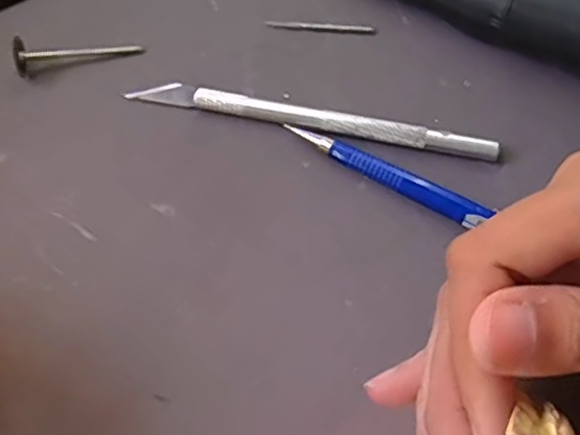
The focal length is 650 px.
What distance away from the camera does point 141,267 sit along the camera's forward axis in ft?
0.786

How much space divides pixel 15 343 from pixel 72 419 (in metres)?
0.031

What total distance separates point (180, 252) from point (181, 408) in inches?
1.94

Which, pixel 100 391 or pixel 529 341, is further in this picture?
pixel 100 391

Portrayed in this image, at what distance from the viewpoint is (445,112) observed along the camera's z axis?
243 mm

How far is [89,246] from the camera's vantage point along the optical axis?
0.799ft

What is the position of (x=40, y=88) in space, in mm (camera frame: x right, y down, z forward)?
(-92, -51, 267)

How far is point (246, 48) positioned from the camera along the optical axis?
0.263m

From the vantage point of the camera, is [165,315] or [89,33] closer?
[165,315]

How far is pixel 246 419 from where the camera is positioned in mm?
220

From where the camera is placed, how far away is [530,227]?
14.2 centimetres

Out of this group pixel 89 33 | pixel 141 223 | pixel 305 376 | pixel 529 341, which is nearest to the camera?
pixel 529 341

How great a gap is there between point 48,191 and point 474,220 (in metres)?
0.150

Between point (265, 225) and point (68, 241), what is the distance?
0.065m

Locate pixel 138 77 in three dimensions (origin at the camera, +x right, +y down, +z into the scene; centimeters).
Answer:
(-5.7, -5.5, 26.3)

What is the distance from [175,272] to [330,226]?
54mm

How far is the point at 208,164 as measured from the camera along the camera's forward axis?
9.76 inches

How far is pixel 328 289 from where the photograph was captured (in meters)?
0.230

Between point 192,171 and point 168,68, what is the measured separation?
0.045m

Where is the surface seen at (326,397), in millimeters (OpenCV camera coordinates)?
(13, 55, 217)

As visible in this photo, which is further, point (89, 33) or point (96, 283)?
point (89, 33)

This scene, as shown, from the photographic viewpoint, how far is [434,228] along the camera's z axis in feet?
0.746

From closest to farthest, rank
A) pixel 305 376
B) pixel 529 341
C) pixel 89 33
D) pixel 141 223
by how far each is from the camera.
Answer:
pixel 529 341, pixel 305 376, pixel 141 223, pixel 89 33
